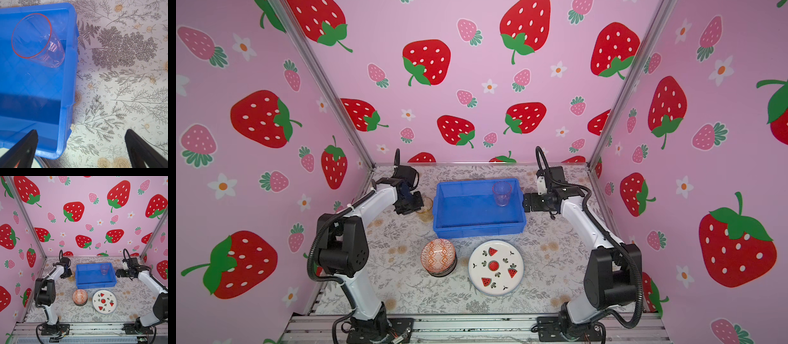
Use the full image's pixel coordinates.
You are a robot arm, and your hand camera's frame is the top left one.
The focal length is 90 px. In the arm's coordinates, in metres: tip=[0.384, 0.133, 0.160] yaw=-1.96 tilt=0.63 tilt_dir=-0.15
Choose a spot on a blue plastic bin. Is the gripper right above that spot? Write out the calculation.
Blue plastic bin: pixel (67, 72)
Spot straight below the gripper: (90, 112)
Error right in the picture ≈ -0.028 m
Error up in the picture ≈ 0.072 m
Picture right, in the arm's axes = (cos(yaw), sin(yaw)) = (cos(-1.96), sin(-1.96)) = (-0.379, -0.925)
Picture up, in the arm's axes = (-sin(yaw), cos(yaw)) = (0.925, -0.379)
Move = error right × picture right + error up × picture up = -0.028 × (-0.379, -0.925) + 0.072 × (0.925, -0.379) = (0.077, -0.001) m
Goal = tip + move = (0.384, 0.133) + (0.077, -0.001) = (0.461, 0.132) m
Distance to move = √(0.077² + (-0.001)²) = 0.077 m
Lined up (within 0.02 m)? 0.077 ≥ 0.02, so no
